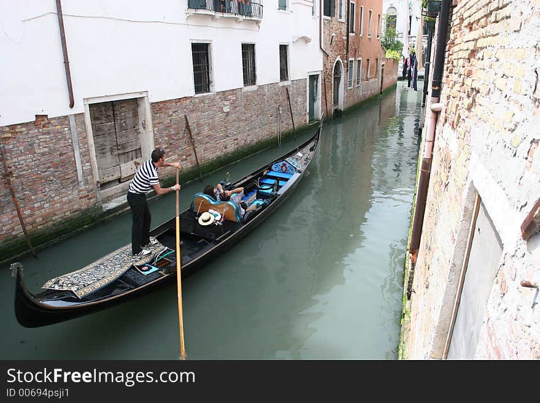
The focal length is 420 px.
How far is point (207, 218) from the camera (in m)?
4.918
